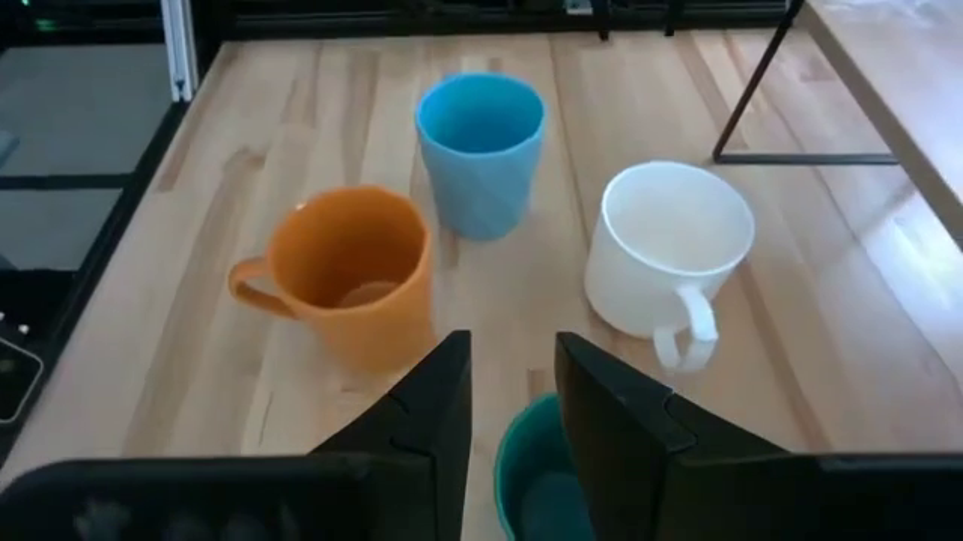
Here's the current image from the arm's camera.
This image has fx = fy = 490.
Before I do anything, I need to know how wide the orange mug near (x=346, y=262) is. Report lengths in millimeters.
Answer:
The orange mug near (x=346, y=262): about 96mm.
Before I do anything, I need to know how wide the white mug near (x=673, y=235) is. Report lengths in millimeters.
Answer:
The white mug near (x=673, y=235): about 74mm.
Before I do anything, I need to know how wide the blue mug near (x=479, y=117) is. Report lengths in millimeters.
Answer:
The blue mug near (x=479, y=117): about 76mm.
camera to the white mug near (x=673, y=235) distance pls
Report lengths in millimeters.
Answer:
Around 320mm.
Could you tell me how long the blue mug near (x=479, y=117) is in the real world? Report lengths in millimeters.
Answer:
120mm end to end.
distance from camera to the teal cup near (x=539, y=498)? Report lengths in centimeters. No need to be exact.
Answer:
27cm from the camera.
